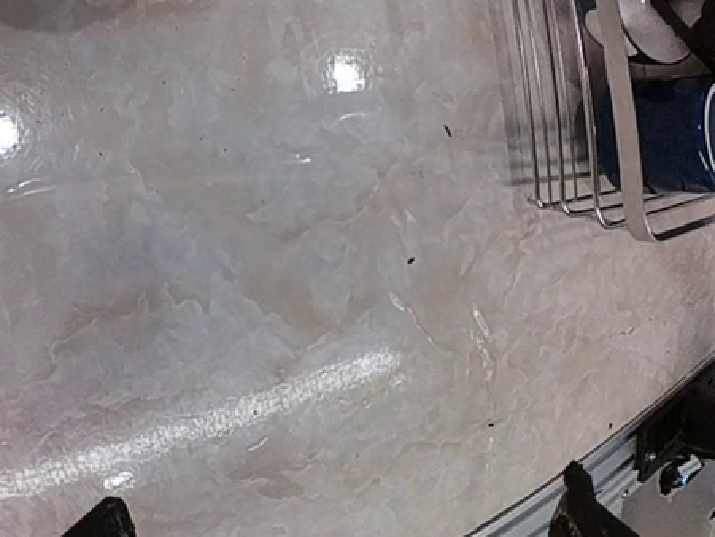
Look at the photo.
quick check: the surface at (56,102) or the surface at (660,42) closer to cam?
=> It looks like the surface at (56,102) is nearer.
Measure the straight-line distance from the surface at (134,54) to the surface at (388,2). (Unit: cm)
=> It's about 15.2 cm.
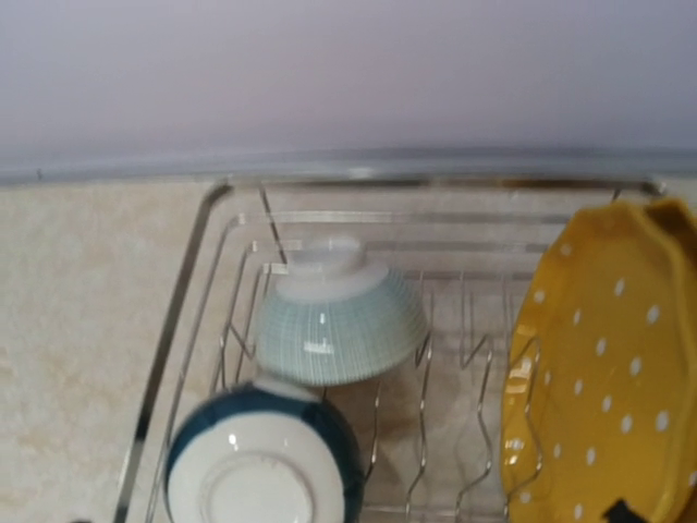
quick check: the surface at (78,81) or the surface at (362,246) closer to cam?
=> It looks like the surface at (362,246) is nearer.
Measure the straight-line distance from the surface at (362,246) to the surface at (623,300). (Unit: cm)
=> It's about 15.2 cm.
